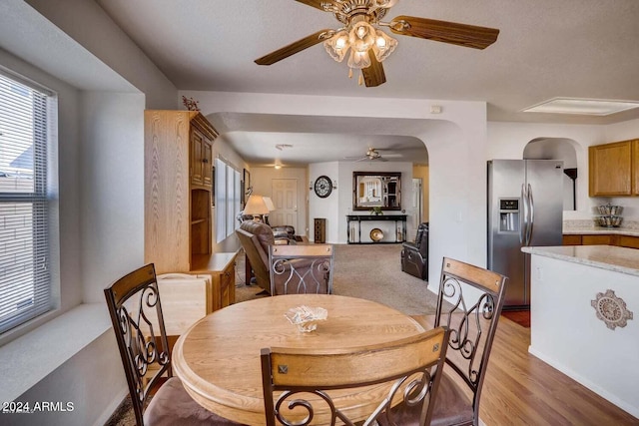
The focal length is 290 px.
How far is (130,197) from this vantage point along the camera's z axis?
88.6 inches

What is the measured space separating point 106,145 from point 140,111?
360 millimetres

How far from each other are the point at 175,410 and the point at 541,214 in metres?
4.22

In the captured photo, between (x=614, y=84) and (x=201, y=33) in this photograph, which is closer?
(x=201, y=33)

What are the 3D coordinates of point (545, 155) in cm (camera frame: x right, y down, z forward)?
(404, -103, 523)

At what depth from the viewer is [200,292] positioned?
7.01 ft

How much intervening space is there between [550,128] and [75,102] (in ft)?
19.0

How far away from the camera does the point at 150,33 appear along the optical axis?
6.70 feet

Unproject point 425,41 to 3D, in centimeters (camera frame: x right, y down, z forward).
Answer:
(78, -126, 215)

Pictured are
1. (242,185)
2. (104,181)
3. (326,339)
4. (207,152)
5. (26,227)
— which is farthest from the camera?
(242,185)

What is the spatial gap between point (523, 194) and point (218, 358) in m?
3.91

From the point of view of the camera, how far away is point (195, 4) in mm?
1737

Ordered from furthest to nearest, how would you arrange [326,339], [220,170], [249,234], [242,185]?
[242,185], [220,170], [249,234], [326,339]

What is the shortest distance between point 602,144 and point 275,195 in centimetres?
806

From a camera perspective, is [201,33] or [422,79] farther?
[422,79]

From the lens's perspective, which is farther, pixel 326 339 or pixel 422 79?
pixel 422 79

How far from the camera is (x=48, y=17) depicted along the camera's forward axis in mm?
1384

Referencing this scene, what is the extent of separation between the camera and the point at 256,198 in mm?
5348

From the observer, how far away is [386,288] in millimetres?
4438

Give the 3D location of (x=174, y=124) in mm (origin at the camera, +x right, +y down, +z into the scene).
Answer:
(-1102, -674, 2223)

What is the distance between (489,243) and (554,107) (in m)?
1.91

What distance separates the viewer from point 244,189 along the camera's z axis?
8273 millimetres

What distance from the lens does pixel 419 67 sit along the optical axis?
2.57 metres
